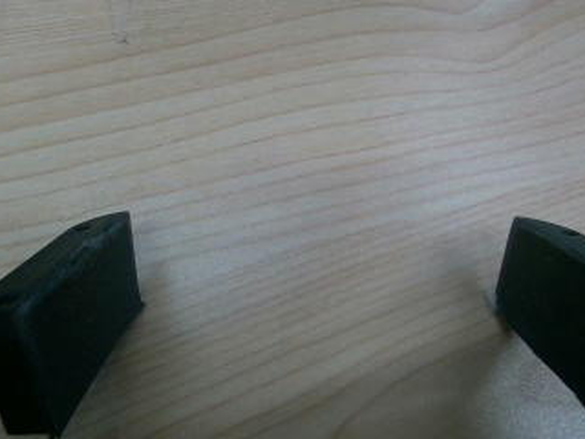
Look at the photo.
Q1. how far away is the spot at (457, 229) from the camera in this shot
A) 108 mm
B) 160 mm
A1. A

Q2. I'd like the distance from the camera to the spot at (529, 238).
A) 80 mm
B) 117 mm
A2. A

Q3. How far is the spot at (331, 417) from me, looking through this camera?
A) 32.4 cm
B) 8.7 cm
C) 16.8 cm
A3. B

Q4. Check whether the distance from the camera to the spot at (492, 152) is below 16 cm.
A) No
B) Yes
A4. B

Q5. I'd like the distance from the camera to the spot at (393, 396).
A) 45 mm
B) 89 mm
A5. B

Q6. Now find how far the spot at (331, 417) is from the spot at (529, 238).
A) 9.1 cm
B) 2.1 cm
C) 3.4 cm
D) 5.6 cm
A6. D

